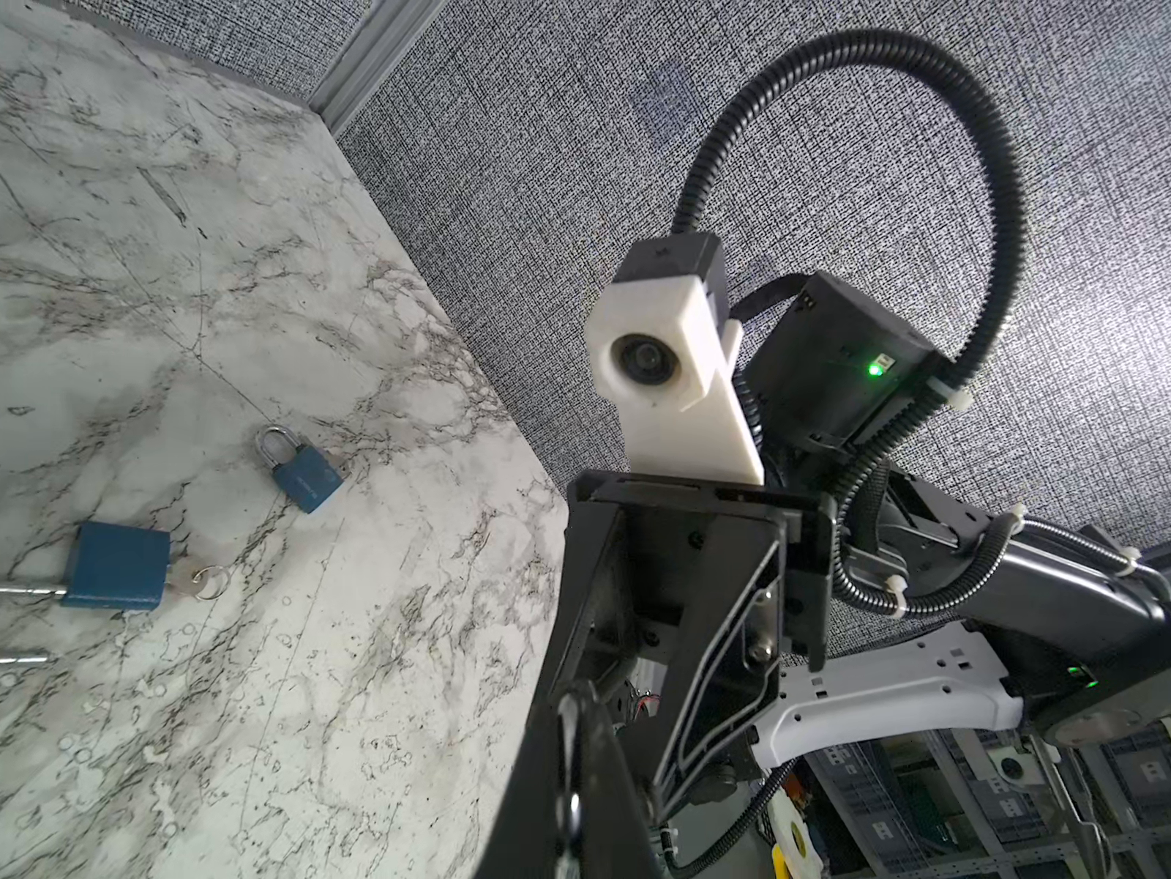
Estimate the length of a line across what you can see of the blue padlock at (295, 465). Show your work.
True span ~ 6.3 cm
Edges: (261, 430), (326, 498)
Apparent span = sqrt((326 - 261)**2 + (498 - 430)**2) = 94 px
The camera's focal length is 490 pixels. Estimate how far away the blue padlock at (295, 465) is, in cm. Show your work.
Depth = focal length * true span / apparent span = 490 * 6.3 / 94 = 32.8 cm
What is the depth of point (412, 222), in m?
0.691
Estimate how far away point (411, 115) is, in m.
0.651
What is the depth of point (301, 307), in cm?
43.3
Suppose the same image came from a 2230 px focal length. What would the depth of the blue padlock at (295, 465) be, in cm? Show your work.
Depth = focal length * true span / apparent span = 2230 * 6.3 / 94 = 149.5 cm
